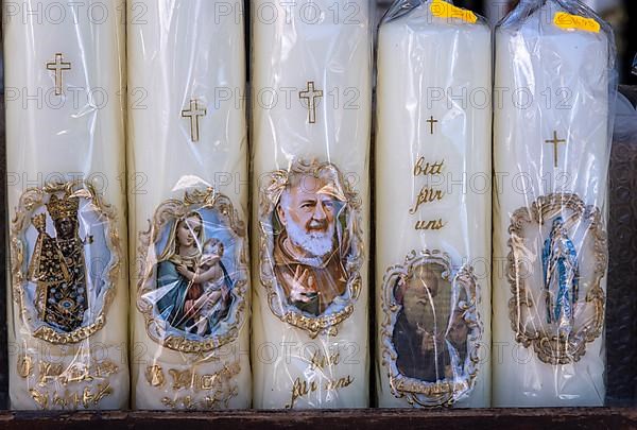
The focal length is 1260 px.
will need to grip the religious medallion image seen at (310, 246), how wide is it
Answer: 0.051 meters.
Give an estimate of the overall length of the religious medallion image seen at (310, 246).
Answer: 0.090 meters.
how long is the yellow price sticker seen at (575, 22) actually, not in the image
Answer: 0.025 meters.
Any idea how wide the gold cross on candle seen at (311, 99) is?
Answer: 0.011 meters.
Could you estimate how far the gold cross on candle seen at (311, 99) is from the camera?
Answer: 0.652 meters.
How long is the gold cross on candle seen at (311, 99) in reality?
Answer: 0.022 meters.
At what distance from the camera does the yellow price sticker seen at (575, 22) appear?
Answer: 0.664 meters.
